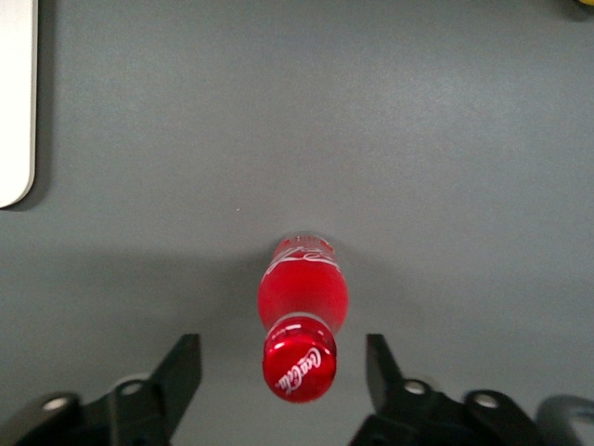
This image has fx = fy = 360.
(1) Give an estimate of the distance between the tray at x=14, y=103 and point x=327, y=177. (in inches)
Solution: 10.5 inches.
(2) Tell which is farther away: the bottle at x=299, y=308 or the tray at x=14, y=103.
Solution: The tray.
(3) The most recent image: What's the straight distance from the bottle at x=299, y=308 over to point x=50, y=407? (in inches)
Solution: 3.8 inches.
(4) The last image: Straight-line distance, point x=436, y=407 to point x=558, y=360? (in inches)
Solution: 12.1 inches.
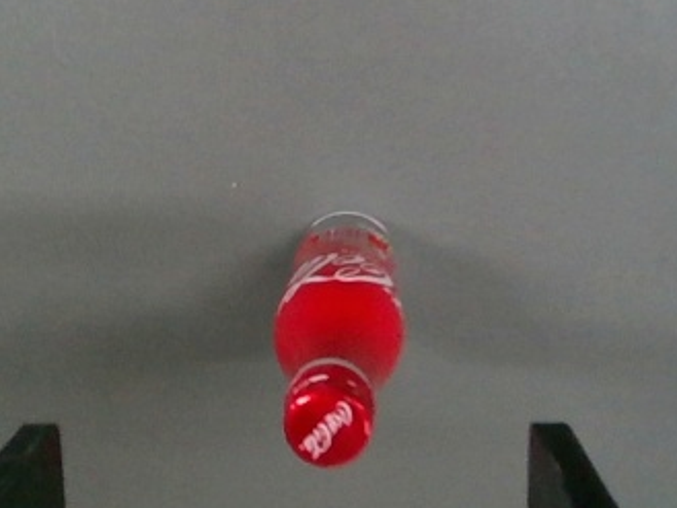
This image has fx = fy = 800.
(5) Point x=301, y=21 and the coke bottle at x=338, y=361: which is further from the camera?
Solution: Point x=301, y=21.
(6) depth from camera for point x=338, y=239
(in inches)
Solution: 14.9 inches.
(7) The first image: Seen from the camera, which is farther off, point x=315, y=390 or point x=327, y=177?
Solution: Point x=327, y=177.
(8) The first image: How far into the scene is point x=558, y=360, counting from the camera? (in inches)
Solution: 12.6 inches.
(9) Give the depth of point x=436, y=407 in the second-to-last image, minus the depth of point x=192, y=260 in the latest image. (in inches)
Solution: -13.0 inches.
